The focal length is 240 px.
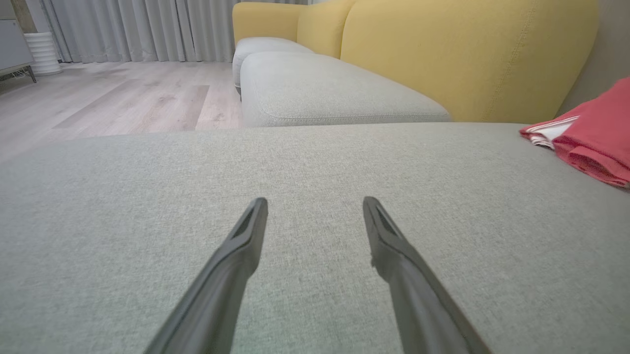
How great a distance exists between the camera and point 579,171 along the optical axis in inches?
11.69

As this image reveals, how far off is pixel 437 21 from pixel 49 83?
2.863m

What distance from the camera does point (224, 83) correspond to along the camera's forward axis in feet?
7.047

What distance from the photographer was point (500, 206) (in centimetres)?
22.0

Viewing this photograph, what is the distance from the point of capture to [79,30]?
8.227 feet

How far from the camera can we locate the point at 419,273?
6.9cm

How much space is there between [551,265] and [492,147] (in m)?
0.214

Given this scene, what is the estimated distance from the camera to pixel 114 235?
0.554ft

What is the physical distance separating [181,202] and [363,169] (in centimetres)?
17.6

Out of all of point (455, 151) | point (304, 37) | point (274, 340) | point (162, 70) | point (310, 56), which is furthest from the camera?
point (162, 70)

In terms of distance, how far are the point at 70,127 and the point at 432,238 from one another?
1.751 metres

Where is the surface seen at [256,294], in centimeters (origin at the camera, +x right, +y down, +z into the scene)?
(-3.4, 6.3, 14.1)

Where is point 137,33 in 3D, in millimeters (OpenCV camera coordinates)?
(-2075, -1806, 2697)

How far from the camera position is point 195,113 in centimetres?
146.3

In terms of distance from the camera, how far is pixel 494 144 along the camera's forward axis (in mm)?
345

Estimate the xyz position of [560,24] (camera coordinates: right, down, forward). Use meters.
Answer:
(0.582, -0.389, 0.526)

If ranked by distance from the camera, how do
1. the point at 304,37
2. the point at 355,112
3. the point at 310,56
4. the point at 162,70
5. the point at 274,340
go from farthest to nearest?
1. the point at 162,70
2. the point at 304,37
3. the point at 310,56
4. the point at 355,112
5. the point at 274,340

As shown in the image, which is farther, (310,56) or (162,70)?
(162,70)

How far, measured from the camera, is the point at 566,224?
8.16 inches

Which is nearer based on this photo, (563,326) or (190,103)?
(563,326)

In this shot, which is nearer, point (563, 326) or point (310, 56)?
point (563, 326)

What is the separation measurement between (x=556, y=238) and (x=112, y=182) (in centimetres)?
39.8

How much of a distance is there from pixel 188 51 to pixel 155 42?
371 mm
